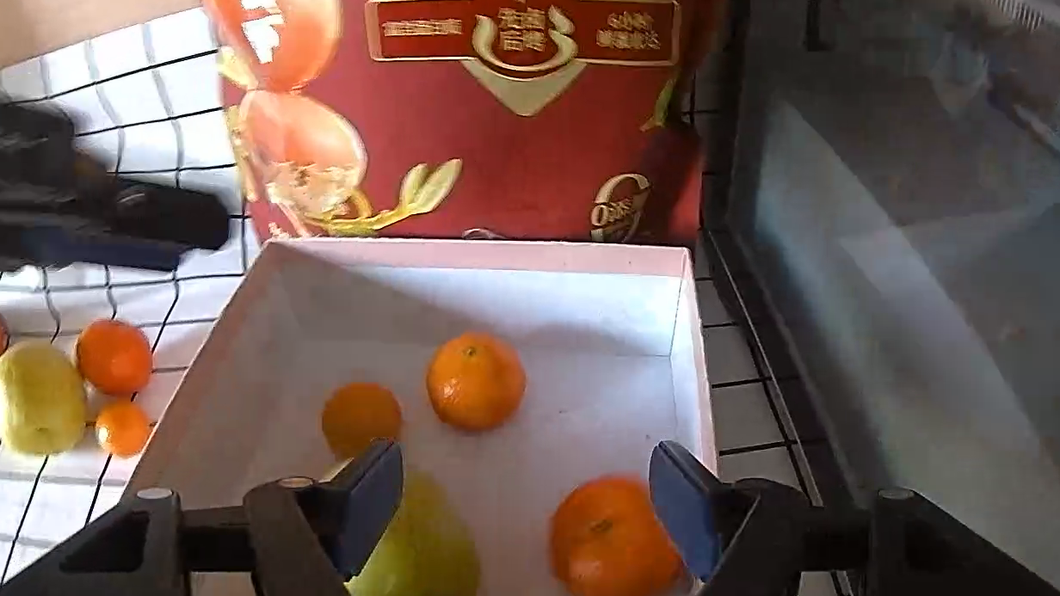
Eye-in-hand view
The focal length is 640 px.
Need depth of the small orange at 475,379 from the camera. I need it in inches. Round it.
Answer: 10 inches.
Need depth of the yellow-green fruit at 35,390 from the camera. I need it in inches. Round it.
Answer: 10 inches.
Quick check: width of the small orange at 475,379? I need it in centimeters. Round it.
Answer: 4 centimeters.
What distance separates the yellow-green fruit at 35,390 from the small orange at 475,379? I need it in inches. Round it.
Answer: 9 inches.
